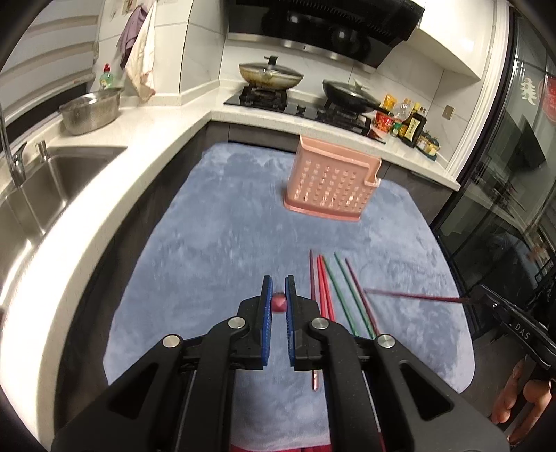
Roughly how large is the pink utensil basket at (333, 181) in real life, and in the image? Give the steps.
Physical size ≈ 16.0 cm
Edge pixels: (323, 217), (343, 146)
Size in the image = √((343 - 323)² + (217 - 146)²) = 74 px
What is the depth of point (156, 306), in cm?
25.4
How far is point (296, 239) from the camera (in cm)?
40.1
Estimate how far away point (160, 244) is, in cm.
32.5
